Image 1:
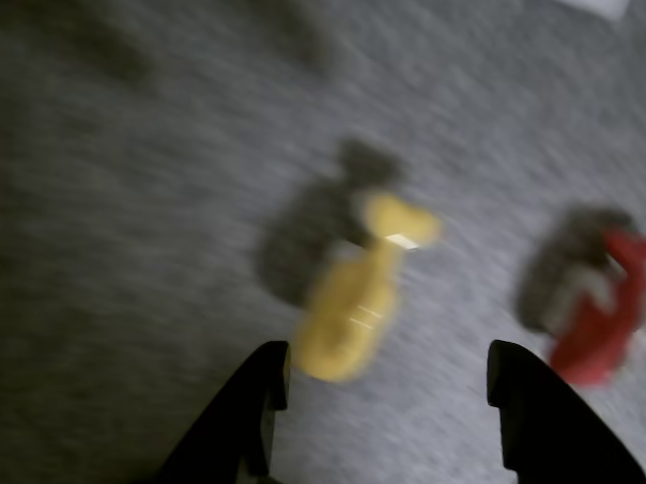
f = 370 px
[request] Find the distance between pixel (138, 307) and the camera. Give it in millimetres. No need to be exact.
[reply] Maybe 192 mm.
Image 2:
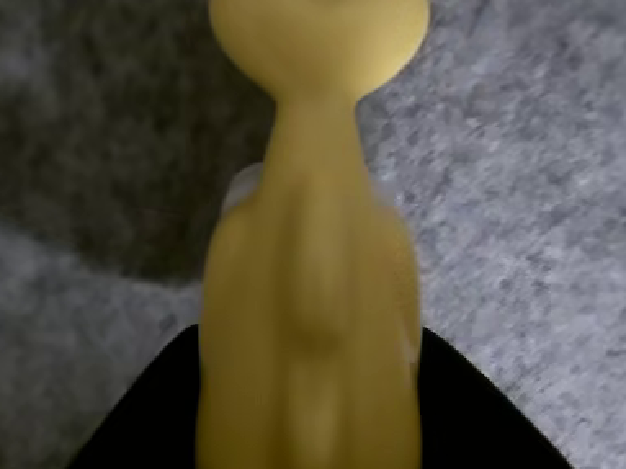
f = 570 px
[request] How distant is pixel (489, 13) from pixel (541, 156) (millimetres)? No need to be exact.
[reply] About 41 mm, straight-line.
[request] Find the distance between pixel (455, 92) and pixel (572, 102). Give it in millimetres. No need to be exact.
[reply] Best guess: 30 mm.
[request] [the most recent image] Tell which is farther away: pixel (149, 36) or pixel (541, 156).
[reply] That's pixel (541, 156).
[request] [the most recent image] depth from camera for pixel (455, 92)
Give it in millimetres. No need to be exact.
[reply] I'd say 140 mm.
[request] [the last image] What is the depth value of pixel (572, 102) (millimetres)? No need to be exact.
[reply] Estimated at 143 mm.
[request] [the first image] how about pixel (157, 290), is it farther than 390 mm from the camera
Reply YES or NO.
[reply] NO
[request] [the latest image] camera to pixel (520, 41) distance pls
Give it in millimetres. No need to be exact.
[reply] The depth is 134 mm.
